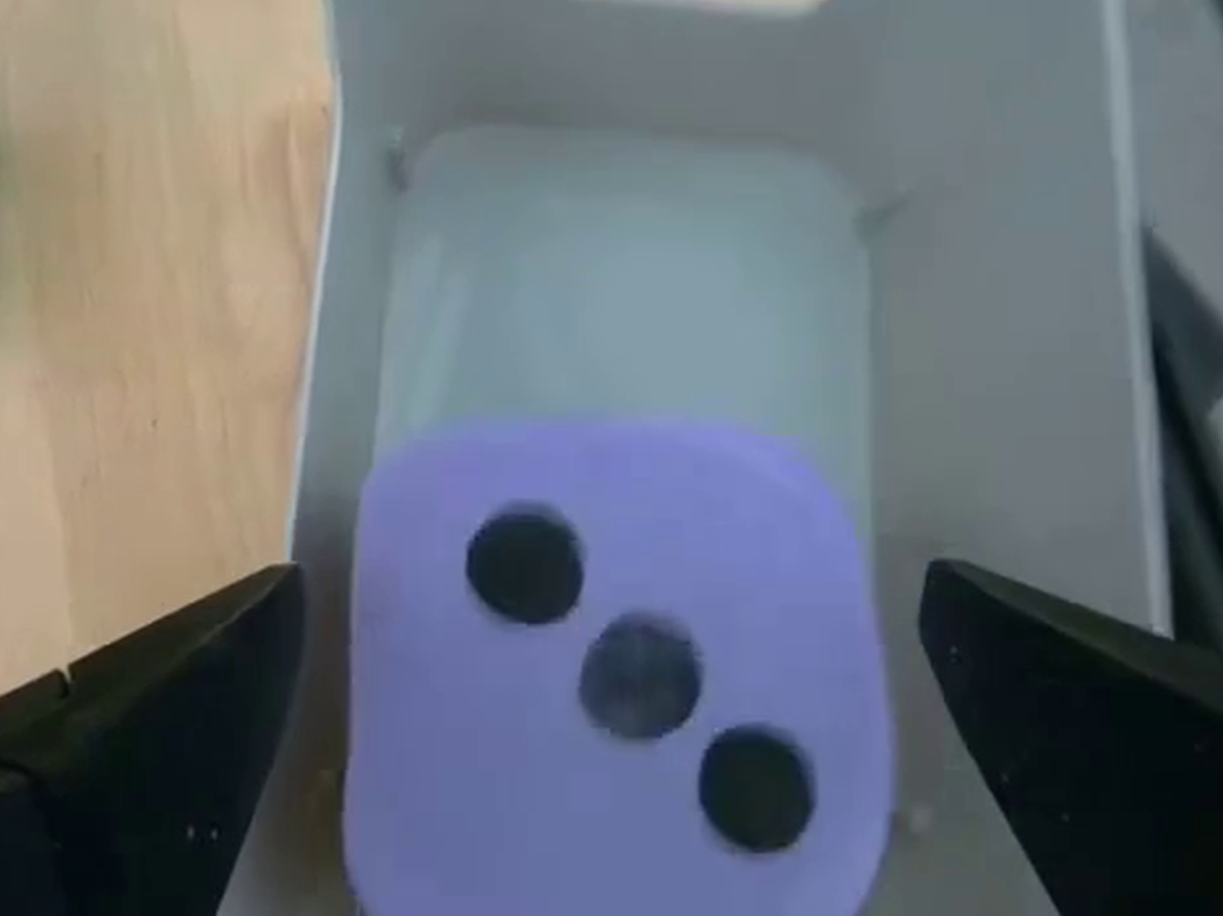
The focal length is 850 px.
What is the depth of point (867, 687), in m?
0.124
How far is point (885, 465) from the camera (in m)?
0.202
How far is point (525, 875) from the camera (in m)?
0.116
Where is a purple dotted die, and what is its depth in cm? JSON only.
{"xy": [621, 721], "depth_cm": 12.0}
